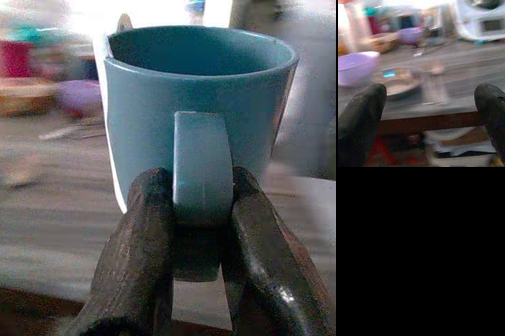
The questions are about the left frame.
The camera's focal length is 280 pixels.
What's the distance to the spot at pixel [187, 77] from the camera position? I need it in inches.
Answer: Roughly 3.1 in.
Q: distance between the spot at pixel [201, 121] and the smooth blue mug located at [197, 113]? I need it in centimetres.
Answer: Roughly 0.4 cm.
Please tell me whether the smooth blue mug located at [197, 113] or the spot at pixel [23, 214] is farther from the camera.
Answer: The spot at pixel [23, 214].
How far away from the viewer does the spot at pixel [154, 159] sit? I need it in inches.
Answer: Roughly 3.8 in.
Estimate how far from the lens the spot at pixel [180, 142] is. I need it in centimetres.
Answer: Roughly 7.6 cm.
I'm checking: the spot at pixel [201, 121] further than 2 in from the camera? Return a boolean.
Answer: True
